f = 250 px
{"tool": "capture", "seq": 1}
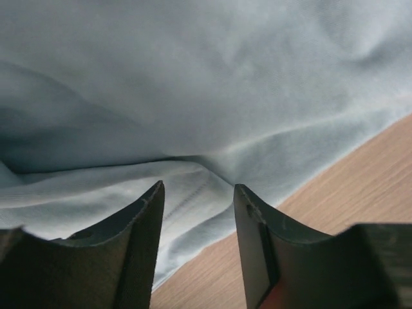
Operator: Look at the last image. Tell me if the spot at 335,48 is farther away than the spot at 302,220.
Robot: no
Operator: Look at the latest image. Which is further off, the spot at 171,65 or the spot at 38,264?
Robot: spot at 171,65
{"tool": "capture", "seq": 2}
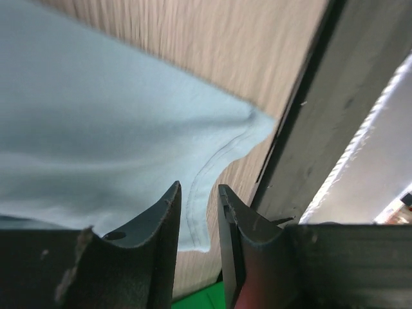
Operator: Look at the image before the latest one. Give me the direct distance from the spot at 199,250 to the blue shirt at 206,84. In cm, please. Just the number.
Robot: 14.8
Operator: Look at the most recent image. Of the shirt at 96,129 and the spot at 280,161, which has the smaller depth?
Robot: shirt at 96,129
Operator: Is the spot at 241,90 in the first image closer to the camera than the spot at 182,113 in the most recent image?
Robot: yes
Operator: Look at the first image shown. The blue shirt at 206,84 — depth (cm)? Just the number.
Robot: 12.9
